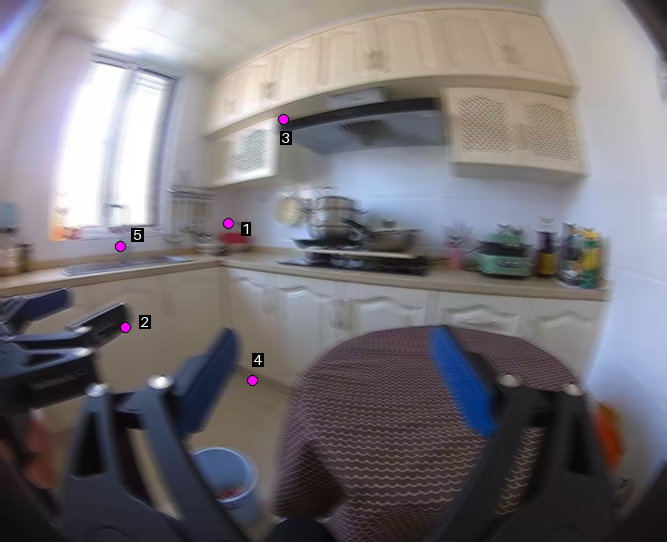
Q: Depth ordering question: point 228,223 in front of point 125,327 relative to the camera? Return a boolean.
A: false
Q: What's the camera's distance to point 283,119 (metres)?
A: about 1.57 meters
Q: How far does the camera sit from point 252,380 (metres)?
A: about 1.50 meters
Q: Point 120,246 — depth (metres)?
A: about 1.23 meters
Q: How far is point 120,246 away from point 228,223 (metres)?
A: about 1.05 meters
